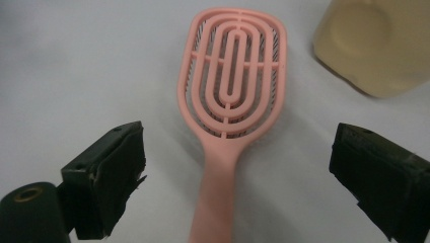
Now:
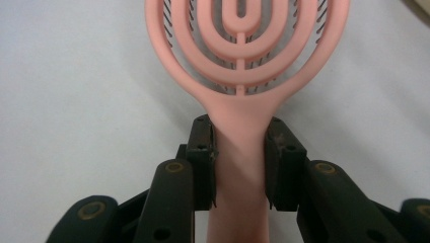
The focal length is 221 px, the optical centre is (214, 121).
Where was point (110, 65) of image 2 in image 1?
[129, 111]
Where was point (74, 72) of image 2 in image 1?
[105, 116]
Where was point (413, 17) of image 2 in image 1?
[326, 73]
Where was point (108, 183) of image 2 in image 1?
hidden
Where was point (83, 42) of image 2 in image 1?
[112, 97]
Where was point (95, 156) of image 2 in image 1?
hidden
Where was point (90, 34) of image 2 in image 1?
[117, 92]
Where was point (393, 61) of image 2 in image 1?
[318, 100]
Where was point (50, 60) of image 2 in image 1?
[90, 109]
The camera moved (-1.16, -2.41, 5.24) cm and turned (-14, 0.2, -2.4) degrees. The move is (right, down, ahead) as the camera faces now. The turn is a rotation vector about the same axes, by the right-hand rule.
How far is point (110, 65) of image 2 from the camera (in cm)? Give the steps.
Match in image 1: (129, 111)
Lens distortion: small
Without the rotation = (129, 111) rotated by (14, -0.2, 2.4) degrees = (126, 51)
Shift in x = 126 - 110 = 16 px
Pixels from centre = 126 - 214 = -88 px
Depth = (focal length * move right - pixels from centre * move ahead) / shift = (221 * (-1.16) - (-88) * 5.24) / 16 = (-256.36 - (-461.12)) / 16 = 204.76 / 16 = 12.8 cm
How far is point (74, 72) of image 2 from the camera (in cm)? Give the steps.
Match in image 1: (105, 116)
Lens distortion: small
Without the rotation = (105, 116) rotated by (14, -0.2, 2.4) degrees = (101, 56)
Shift in x = 101 - 74 = 27 px
Pixels from centre = 101 - 214 = -113 px
Depth = (focal length * move right - pixels from centre * move ahead) / shift = (221 * (-1.16) - (-113) * 5.24) / 27 = (-256.36 - (-592.12)) / 27 = 335.76 / 27 = 12.4 cm
